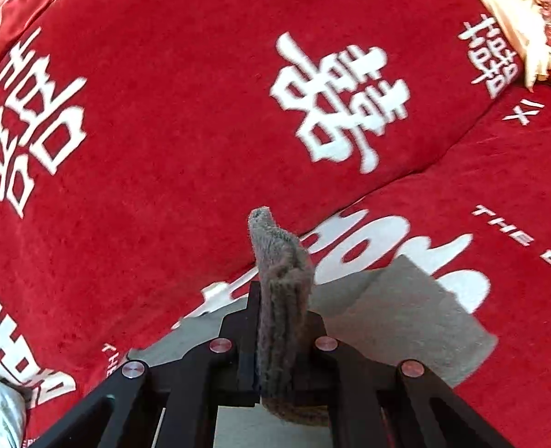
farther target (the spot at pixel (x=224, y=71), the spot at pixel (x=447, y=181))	spot at pixel (x=447, y=181)
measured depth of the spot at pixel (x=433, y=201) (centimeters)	34.8
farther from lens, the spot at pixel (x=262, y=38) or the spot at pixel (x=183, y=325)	spot at pixel (x=183, y=325)
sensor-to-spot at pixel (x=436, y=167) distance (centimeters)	40.4
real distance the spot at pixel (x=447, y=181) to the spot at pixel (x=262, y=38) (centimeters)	33.6
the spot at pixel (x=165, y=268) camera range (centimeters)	35.1
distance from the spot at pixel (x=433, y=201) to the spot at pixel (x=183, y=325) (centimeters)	39.5
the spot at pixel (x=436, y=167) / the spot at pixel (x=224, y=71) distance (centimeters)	35.4
